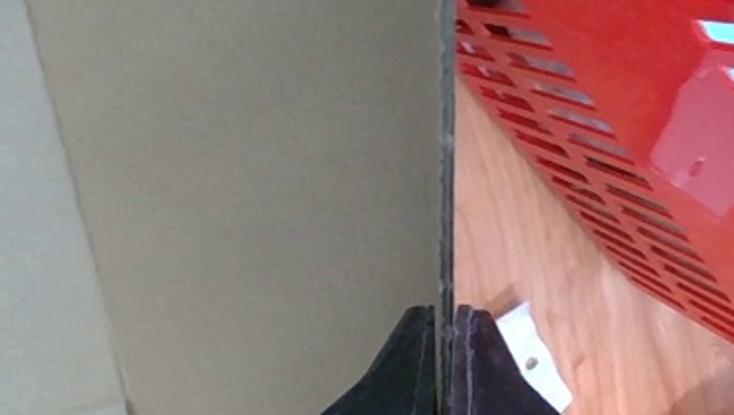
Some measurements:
Checking: how far is the spot at (158, 366) from my camera right now? (Unit: centimetres) Leave out the unit.
=> 31.5
Is the camera more than 50 centimeters away from the spot at (22, 382)?
=> No
Now find how far the spot at (8, 333) is from the spot at (22, 382). (Unit: centimetres) Leave out the unit.
=> 2.0
